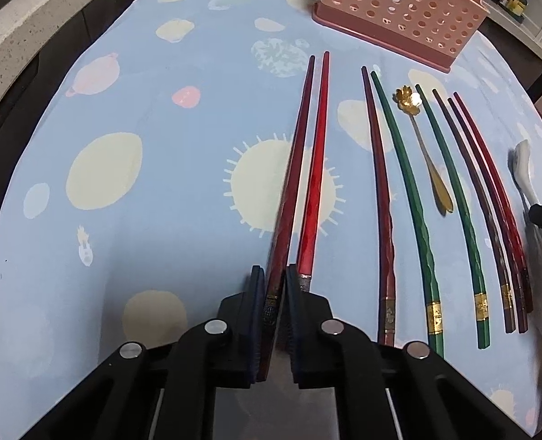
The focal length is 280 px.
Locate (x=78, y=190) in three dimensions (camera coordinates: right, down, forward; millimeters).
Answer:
(-112, -15, 134)

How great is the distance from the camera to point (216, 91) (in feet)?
0.576

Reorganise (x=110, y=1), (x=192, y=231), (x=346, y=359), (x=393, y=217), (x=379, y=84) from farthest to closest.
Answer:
(x=110, y=1), (x=379, y=84), (x=393, y=217), (x=192, y=231), (x=346, y=359)

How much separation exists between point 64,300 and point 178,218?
79mm

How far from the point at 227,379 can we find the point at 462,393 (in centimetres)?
5.9

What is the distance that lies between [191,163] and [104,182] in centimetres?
5.3

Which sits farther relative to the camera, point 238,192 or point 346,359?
point 238,192

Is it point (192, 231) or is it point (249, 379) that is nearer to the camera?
point (249, 379)

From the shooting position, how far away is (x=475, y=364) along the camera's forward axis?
0.131 meters

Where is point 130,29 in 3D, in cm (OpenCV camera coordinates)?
(-13.3, -17.5, 19.1)

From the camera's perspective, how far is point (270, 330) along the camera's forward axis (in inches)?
4.86

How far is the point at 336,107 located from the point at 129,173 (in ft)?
0.490

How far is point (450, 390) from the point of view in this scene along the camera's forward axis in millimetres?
48

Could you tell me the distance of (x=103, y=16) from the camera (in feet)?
0.791

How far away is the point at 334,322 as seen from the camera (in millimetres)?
79

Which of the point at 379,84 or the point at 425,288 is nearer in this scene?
the point at 425,288

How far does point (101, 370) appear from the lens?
0.054 meters

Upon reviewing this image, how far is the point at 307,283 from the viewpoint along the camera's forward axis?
0.135 m

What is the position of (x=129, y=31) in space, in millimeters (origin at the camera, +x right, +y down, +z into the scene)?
(-132, -171, 190)

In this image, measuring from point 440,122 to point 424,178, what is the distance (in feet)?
0.265

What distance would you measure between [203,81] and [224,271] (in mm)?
133

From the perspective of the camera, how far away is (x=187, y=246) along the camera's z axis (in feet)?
0.447

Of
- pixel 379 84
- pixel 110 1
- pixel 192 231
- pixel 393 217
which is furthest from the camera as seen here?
pixel 110 1
